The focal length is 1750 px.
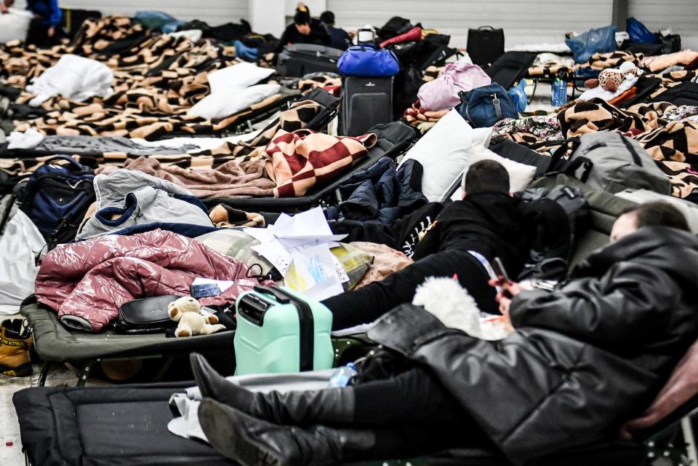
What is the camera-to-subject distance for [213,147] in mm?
13633

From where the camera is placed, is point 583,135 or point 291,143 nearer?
point 583,135

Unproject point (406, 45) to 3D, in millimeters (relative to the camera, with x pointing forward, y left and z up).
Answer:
(17500, -570, 1871)

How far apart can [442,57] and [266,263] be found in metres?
9.69

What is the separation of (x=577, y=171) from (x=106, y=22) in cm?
1543

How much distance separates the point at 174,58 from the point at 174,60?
0.10 m

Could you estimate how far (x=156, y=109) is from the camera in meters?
16.7

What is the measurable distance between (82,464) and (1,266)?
4.29m

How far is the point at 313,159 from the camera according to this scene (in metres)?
11.0

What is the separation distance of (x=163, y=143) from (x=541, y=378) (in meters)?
9.30

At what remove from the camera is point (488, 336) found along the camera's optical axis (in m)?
5.45

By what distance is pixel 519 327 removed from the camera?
505 cm

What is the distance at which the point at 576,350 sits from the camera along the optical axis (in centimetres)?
472

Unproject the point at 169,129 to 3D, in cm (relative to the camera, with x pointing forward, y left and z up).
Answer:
(1487, 153, 88)

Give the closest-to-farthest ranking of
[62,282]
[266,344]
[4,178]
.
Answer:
[266,344] < [62,282] < [4,178]

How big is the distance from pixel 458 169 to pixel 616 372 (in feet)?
16.1

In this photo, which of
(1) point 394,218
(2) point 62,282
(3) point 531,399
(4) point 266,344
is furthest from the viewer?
(1) point 394,218

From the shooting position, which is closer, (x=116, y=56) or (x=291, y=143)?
(x=291, y=143)

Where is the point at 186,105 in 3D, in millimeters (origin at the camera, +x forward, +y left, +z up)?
(16984, 1576, 1231)

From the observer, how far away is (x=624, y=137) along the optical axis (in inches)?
303

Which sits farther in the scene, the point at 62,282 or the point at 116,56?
the point at 116,56

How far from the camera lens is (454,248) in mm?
6535

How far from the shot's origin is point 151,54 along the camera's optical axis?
20516mm
